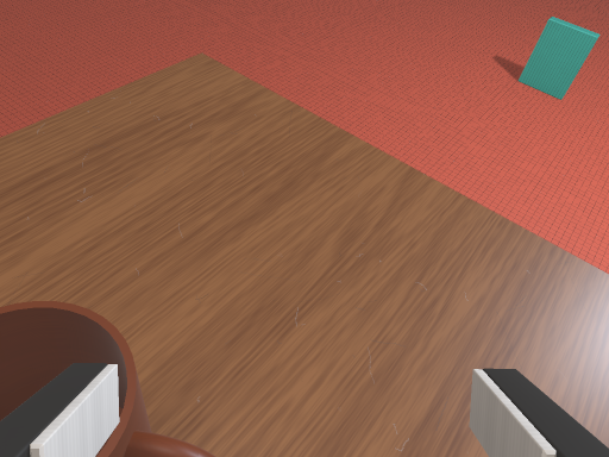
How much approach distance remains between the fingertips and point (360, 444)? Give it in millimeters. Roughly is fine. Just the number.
121
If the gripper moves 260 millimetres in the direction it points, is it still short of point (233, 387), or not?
No
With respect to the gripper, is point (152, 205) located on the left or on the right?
left
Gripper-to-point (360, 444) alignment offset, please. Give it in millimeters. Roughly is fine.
31 right and 85 down
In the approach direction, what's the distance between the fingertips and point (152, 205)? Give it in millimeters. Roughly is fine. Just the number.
230
